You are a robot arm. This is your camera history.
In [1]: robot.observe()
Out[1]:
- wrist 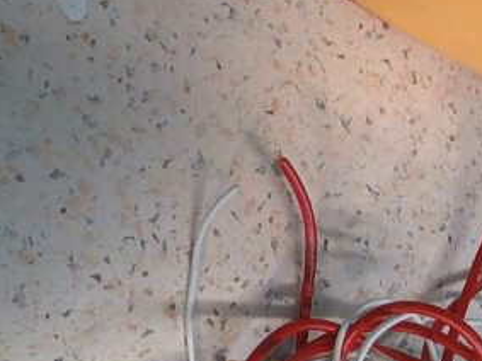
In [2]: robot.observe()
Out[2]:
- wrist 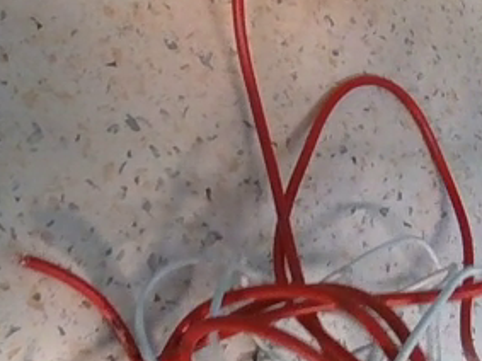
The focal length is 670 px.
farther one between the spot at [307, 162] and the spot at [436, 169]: The spot at [436, 169].
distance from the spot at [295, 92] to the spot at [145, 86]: 5 cm.
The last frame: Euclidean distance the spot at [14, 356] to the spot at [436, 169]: 17 cm.
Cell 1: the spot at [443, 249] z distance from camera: 24 cm.
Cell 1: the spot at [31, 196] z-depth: 15 cm.
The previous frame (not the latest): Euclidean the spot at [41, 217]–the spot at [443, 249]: 15 cm.
